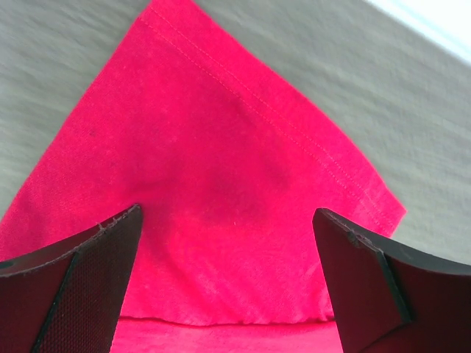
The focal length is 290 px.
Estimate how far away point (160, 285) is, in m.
0.161
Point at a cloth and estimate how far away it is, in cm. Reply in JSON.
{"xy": [187, 130], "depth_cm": 15.3}
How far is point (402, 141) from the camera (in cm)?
19.1
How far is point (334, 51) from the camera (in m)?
0.167
